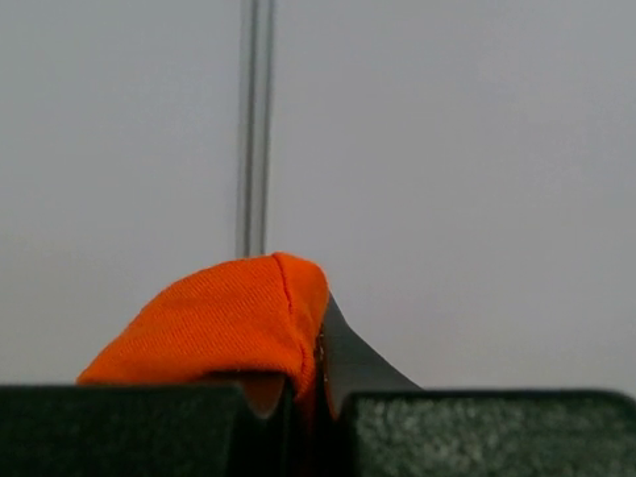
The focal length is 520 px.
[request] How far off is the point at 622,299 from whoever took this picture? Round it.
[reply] 23 inches, roughly.
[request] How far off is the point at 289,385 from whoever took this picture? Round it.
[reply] 3 inches, roughly.
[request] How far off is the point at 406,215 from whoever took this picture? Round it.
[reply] 24 inches, roughly.
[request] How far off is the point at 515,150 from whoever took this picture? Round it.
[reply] 22 inches, roughly.
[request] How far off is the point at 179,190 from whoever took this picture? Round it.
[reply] 23 inches, roughly.
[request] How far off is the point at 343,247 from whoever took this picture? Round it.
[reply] 25 inches, roughly.
